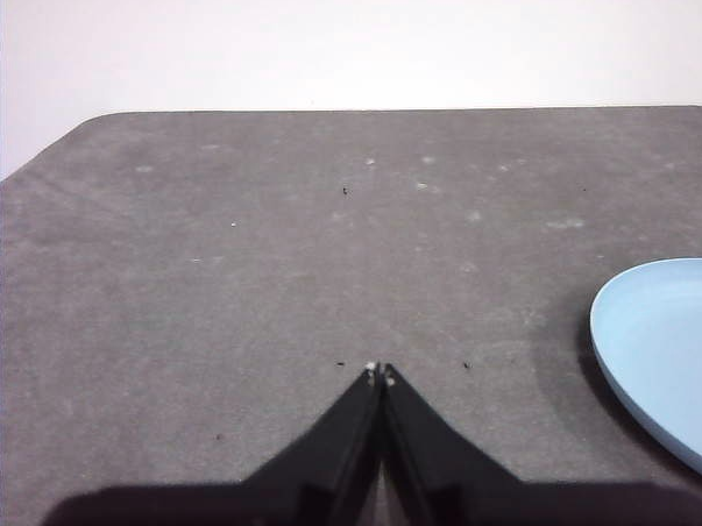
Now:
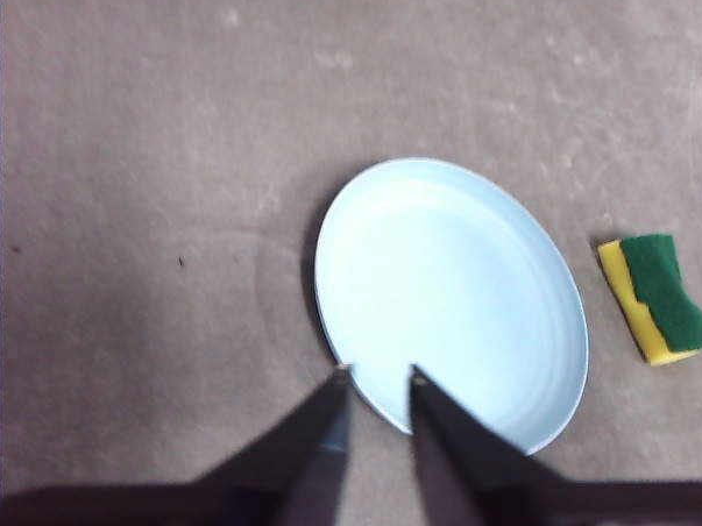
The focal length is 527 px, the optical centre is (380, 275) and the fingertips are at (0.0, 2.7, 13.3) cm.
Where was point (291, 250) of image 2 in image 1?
[566, 353]
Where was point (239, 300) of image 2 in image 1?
[524, 393]
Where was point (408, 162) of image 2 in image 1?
[666, 262]
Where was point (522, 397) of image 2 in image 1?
out of view
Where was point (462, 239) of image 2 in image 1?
out of view
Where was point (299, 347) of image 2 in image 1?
[601, 433]
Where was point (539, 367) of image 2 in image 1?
out of view
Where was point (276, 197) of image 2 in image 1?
[540, 315]
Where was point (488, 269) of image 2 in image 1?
out of view
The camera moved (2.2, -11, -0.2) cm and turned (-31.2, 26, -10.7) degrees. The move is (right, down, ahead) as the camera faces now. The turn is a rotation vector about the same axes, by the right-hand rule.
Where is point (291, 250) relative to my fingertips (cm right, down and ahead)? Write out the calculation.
Match in image 1: (566, 353)
Lens distortion: small
Corrected for the turn = (566, 353) rotated by (31.2, -26, 10.7) degrees = (329, 65)
Disparity in y = 65 - 250 = -185 px
Pixels from centre = 65 - 275 = -210 px
Depth = (focal length * move down - pixels from centre * move ahead) / disparity = (527 * (-11) - (-210) * (-0.2)) / (-185) = (-5797 - 42) / (-185) = -5839 / (-185) = 31.6 cm
Right of the camera = (x - centre x) * depth / focal length = (291 - 380) * 31.6 / 527 = -5.3 cm
Down from the camera = (y - centre y) * depth / focal length = (250 - 275) * 31.6 / 527 = -1.5 cm
Offset = (right, down, depth) - fingertips = (-5.3, -1.5, 31.6) - (0.0, 2.7, 13.3) = (-5.3, -4.2, 18.3) cm
Is that point where the fingertips would close? no
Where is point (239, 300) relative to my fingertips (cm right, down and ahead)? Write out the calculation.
Match in image 1: (524, 393)
Lens distortion: small
Corrected for the turn = (524, 393) rotated by (31.2, -26, 10.7) degrees = (280, 96)
Disparity in y = 96 - 300 = -204 px
Pixels from centre = 96 - 275 = -179 px
Depth = (focal length * move down - pixels from centre * move ahead) / disparity = (527 * (-11) - (-179) * (-0.2)) / (-204) = (-5797 - 35.8) / (-204) = -5832.8 / (-204) = 28.6 cm
Right of the camera = (x - centre x) * depth / focal length = (239 - 380) * 28.6 / 527 = -7.7 cm
Down from the camera = (y - centre y) * depth / focal length = (300 - 275) * 28.6 / 527 = 1.4 cm
Offset = (right, down, depth) - fingertips = (-7.7, 1.4, 28.6) - (0.0, 2.7, 13.3) = (-7.7, -1.3, 15.3) cm
Is that point where the fingertips would close? no
